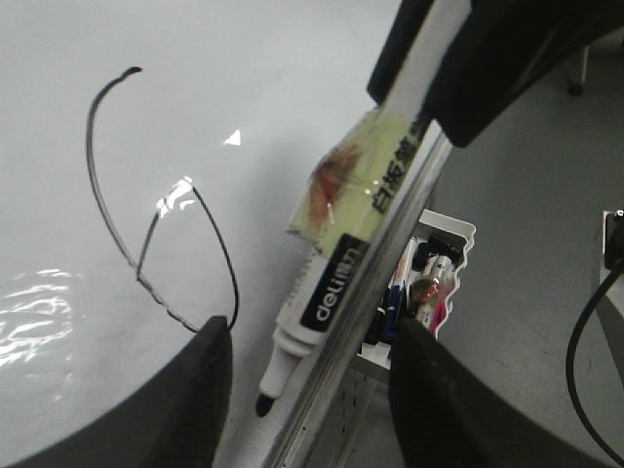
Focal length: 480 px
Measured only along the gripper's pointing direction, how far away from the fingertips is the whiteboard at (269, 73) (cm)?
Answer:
Approximately 19.3cm.
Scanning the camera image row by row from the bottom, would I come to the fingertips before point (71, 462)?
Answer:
No.
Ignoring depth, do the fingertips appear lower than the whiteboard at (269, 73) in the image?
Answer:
Yes.
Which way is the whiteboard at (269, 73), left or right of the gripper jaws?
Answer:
Going by the photo, left.
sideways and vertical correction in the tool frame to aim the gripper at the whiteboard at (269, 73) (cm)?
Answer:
Move the gripper 2.2cm to the left and 5.0cm up.
